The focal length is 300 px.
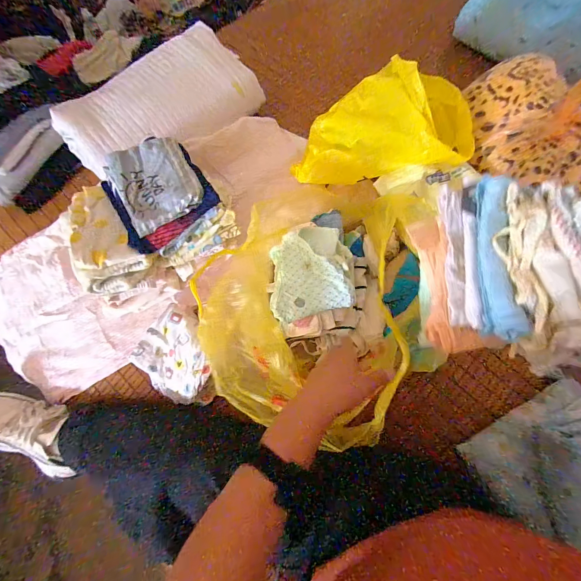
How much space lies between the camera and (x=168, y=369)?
1.763ft

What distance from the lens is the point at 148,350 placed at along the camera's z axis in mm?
545

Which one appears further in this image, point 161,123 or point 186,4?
point 186,4

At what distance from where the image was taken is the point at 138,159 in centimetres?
52.6

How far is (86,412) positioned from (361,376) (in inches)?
20.88

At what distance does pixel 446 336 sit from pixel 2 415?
0.820 metres

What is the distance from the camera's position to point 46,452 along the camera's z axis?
1.847 ft

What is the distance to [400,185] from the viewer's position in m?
0.548

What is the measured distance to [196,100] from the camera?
2.261 feet

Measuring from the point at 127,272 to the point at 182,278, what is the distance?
0.111m

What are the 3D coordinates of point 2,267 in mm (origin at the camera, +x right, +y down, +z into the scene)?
(-657, -53, 693)

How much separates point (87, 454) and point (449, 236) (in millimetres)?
715

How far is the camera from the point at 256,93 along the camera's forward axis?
0.735 meters

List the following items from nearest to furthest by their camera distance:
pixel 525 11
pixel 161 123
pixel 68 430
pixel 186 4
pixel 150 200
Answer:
pixel 150 200, pixel 68 430, pixel 161 123, pixel 525 11, pixel 186 4

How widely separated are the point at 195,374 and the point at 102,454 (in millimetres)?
273

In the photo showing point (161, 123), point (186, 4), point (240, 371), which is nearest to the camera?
point (240, 371)

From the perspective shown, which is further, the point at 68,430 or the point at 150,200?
the point at 68,430

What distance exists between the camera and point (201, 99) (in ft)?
2.273

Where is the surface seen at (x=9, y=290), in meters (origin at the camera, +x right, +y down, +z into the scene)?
(-0.627, 0.000, 0.678)

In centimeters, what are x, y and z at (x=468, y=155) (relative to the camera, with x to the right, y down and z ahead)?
(31.6, -23.9, 53.7)

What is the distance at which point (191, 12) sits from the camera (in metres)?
1.107

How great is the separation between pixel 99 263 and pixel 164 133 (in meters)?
0.335
